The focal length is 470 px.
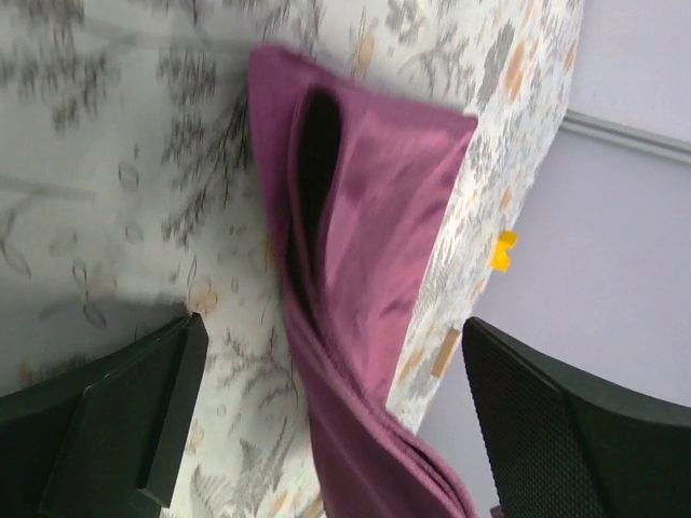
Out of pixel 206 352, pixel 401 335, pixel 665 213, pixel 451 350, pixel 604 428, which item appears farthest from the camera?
pixel 665 213

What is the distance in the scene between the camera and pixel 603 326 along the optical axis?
0.831 m

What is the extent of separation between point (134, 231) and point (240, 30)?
0.058 metres

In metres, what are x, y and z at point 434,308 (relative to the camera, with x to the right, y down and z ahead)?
(0.096, 0.054, 0.507)

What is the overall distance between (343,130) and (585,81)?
73.0 centimetres

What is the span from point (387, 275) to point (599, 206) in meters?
0.728

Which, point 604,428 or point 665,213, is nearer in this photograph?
point 604,428

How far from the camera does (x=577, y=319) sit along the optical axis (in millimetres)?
847

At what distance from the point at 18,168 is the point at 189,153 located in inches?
1.65

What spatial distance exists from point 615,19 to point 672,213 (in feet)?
1.288

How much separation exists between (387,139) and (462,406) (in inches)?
32.23

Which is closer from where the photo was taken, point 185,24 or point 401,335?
point 185,24

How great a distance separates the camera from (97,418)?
82 millimetres

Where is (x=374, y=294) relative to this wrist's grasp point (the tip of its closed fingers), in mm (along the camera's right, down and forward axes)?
(21, 0, 120)

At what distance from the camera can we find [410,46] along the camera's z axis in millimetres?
206

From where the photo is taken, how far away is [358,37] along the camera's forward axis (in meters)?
0.168

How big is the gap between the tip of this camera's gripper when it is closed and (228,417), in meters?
0.083

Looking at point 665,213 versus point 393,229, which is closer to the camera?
point 393,229

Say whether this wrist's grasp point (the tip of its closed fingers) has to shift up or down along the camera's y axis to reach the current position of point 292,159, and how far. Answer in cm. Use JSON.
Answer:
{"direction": "up", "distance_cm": 5.2}

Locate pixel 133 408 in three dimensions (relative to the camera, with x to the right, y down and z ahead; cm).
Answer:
(-4.5, 3.1, 9.6)

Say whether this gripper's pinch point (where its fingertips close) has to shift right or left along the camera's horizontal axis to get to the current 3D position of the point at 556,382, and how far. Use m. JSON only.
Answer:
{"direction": "right", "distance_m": 0.045}

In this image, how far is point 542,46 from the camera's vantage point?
0.448 meters

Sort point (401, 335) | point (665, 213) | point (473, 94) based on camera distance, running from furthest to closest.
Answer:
point (665, 213) → point (401, 335) → point (473, 94)

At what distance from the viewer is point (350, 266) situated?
0.224 metres

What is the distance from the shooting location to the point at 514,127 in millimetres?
487

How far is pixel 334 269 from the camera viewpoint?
0.204m

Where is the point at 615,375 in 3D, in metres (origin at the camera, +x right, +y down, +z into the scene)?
(0.476, 0.205, 0.818)
